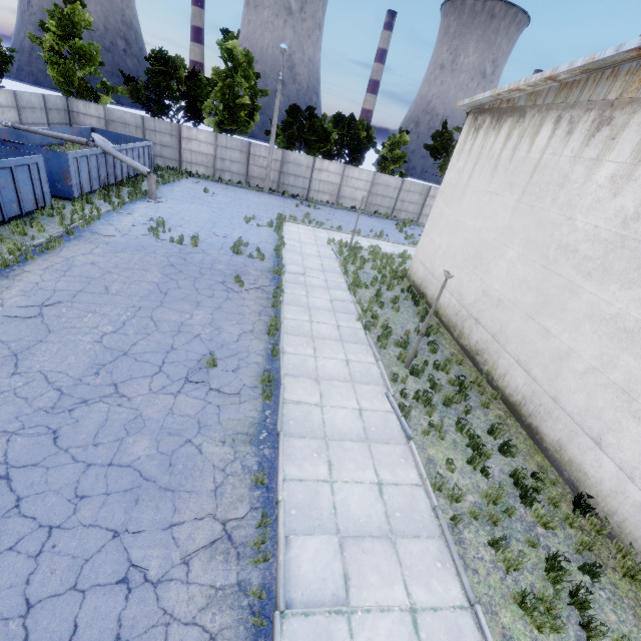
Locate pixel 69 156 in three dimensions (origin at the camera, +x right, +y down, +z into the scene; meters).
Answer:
(-12.07, -7.88, 15.42)

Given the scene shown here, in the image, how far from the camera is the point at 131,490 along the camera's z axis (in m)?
5.39

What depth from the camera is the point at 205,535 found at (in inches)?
198

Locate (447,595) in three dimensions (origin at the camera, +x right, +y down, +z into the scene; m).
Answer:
(2.02, 4.38, 5.11)

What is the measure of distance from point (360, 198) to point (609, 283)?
26.7m

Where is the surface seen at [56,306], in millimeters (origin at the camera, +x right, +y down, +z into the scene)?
(-7430, -381, 9023)

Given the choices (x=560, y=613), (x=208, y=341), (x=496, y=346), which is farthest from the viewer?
(x=496, y=346)

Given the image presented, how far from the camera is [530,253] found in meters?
9.61

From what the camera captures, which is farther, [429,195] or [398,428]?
[429,195]

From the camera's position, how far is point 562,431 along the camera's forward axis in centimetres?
789

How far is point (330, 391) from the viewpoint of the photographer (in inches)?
337

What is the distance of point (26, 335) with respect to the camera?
25.8 ft

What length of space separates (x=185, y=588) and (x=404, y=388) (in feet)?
20.9

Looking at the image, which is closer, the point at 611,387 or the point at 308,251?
the point at 611,387

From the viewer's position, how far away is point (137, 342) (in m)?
8.53

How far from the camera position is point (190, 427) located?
668cm

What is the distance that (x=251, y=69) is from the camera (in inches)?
1078

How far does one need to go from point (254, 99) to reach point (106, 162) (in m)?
15.7

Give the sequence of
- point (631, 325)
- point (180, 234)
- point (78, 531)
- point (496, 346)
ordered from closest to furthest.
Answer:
1. point (78, 531)
2. point (631, 325)
3. point (496, 346)
4. point (180, 234)

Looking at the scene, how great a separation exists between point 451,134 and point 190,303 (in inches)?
1324

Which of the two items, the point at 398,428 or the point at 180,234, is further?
the point at 180,234

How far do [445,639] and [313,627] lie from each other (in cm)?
194

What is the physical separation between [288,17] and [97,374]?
346 ft
